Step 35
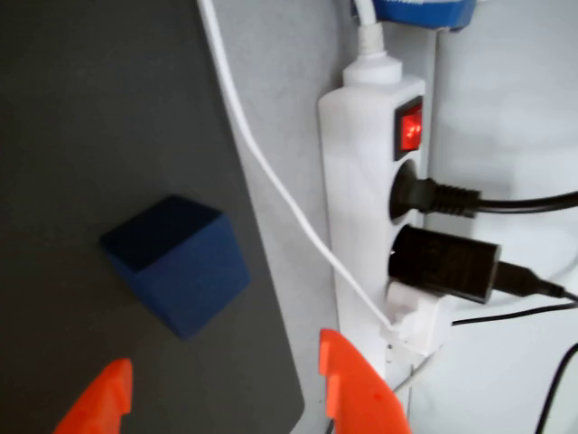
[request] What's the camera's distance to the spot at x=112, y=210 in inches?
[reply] 6 inches
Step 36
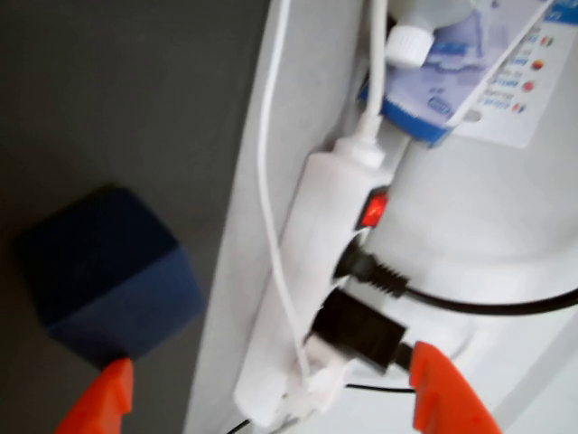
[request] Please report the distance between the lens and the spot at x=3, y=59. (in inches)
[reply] 3 inches
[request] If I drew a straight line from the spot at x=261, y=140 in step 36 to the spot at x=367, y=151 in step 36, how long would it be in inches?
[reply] 3 inches
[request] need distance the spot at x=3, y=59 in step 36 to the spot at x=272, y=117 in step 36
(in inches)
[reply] 5 inches
